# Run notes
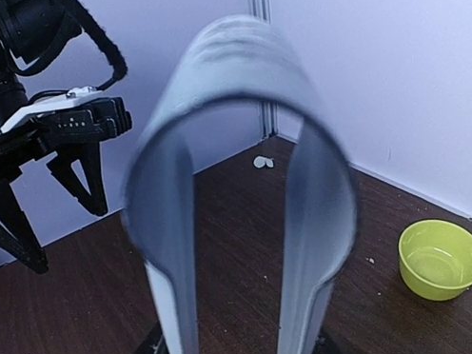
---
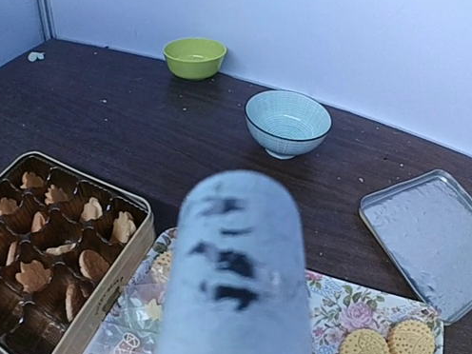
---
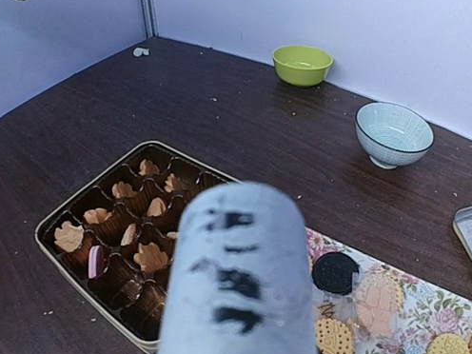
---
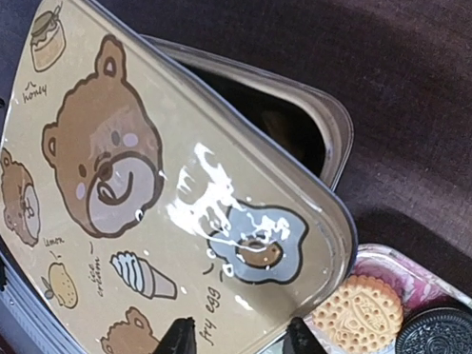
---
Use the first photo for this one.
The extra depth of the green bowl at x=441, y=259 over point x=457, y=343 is 8.7 cm.
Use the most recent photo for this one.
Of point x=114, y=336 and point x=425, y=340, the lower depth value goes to point x=425, y=340.
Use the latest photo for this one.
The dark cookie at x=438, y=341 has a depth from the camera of 12.5 cm.
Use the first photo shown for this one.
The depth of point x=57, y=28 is 21.3 cm.
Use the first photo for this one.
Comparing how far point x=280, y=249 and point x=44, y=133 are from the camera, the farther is point x=280, y=249.
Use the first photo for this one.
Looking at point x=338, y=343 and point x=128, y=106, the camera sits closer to point x=338, y=343.
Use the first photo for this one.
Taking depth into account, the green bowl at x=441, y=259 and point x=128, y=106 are 54.4 cm apart.
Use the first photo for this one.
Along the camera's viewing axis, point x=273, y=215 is 49.4 cm out.
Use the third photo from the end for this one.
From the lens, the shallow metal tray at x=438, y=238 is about 34.1 cm away.
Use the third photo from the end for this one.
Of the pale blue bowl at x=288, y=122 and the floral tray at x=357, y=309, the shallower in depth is the floral tray.
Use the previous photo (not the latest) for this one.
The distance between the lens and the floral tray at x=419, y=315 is 26.2 cm.
